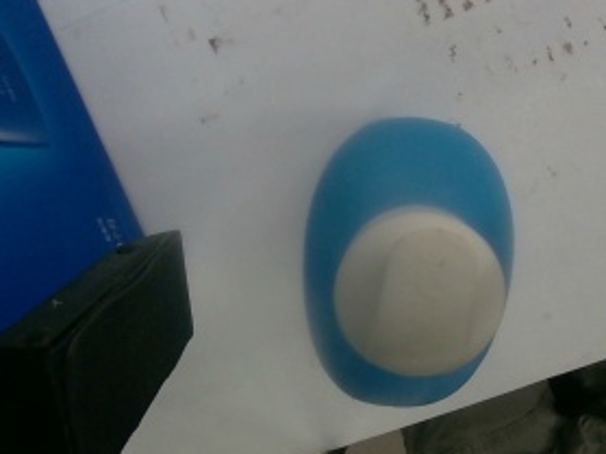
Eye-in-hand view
the surface at [161, 140] depth (centimeters): 28.4
viewer distance to the surface at [387, 92] (centimeters): 26.1
the surface at [263, 339] depth estimate (centimeters): 30.0
camera depth of the surface at [515, 155] (centimeters): 25.8
the surface at [535, 272] z distance from camera (centimeters): 26.9
sensor-to-surface at [392, 131] distance (centimeters): 25.4
the surface at [392, 131] to the surface at [161, 140] straight line (centimeters): 13.3
